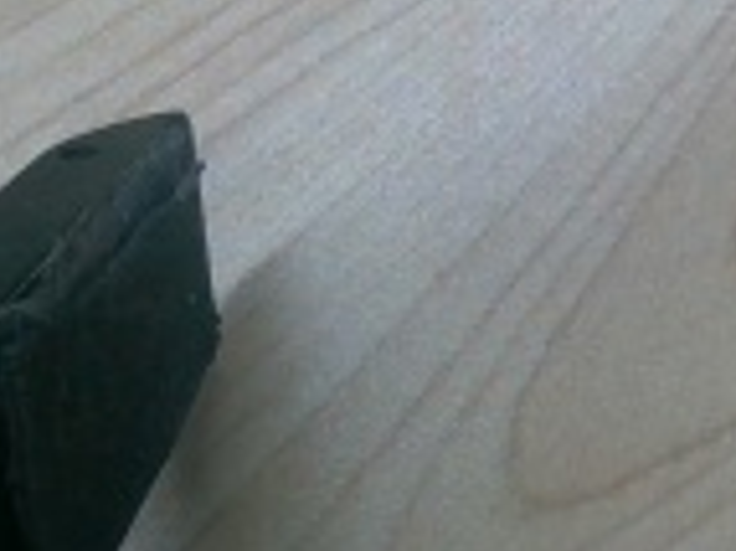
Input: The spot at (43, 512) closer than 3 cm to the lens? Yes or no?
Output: no
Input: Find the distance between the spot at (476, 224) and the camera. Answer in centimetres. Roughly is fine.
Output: 11 cm
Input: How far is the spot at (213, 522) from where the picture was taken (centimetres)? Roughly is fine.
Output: 10 cm
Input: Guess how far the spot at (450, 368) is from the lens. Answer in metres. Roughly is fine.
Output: 0.10 m
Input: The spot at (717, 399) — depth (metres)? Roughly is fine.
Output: 0.10 m
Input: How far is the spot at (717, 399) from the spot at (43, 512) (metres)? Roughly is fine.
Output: 0.06 m
